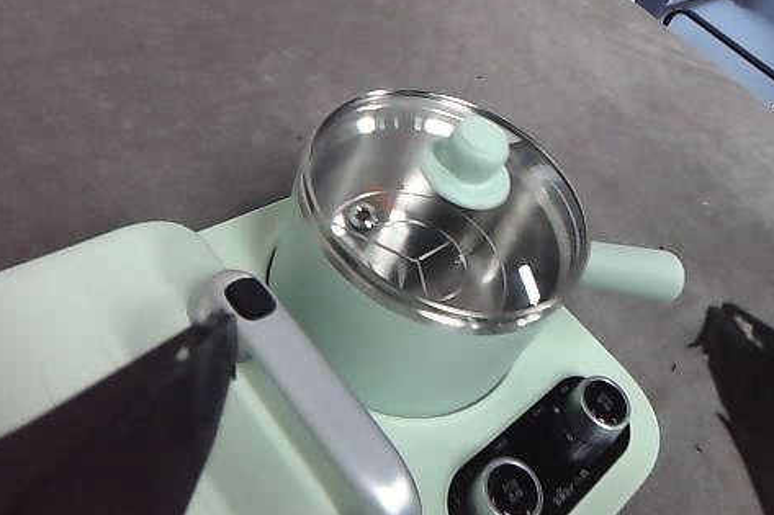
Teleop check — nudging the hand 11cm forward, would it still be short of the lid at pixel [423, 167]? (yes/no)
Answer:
yes
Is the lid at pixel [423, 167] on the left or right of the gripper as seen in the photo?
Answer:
The lid at pixel [423, 167] is positioned to the gripper's left.
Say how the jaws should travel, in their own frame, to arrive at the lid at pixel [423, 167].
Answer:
The TCP reaches the lid at pixel [423, 167] after a tool-frame translation of 2.6cm to the left, 6.4cm down and 23.5cm forward.
